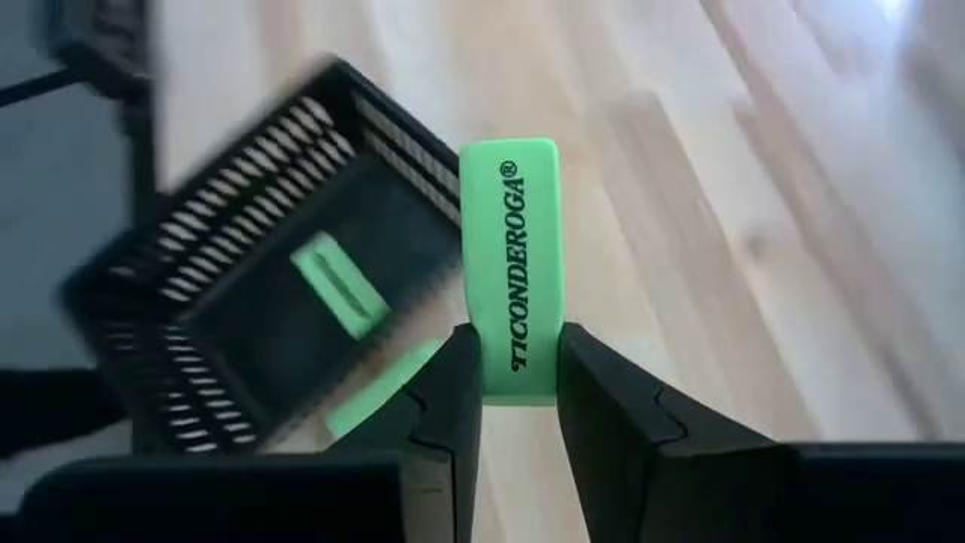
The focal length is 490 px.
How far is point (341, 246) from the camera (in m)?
0.245
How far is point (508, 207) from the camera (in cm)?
9.6
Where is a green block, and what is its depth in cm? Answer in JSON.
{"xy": [510, 202], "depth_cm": 9.6}
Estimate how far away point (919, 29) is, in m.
0.244
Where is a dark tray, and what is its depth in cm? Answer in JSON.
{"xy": [222, 346], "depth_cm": 23.8}
